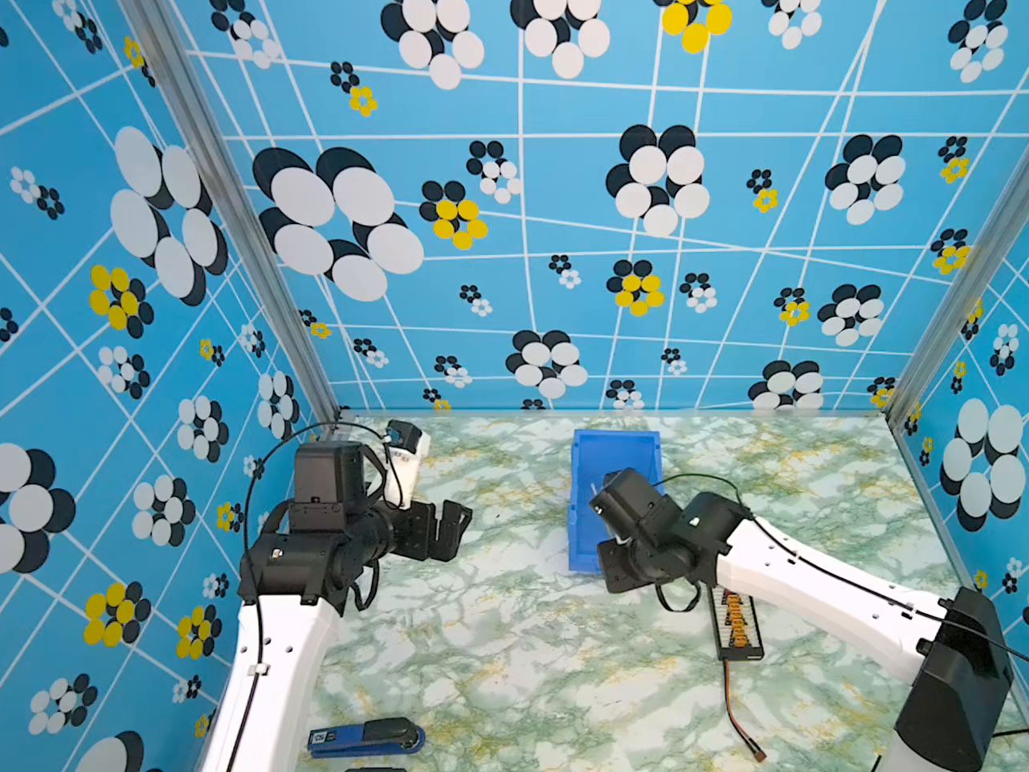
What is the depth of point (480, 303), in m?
1.075
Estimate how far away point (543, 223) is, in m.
0.962
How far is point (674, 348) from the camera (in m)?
1.151
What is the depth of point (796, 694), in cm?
86.5
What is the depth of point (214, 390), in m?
0.883
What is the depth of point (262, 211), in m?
0.934
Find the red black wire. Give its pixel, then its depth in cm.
(753, 747), 81.6 cm
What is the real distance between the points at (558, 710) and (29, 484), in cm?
67.3
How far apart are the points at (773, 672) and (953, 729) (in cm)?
45.0
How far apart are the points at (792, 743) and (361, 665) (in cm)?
63.6
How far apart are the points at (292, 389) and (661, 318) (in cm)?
71.1
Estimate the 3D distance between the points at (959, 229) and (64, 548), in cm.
129.7
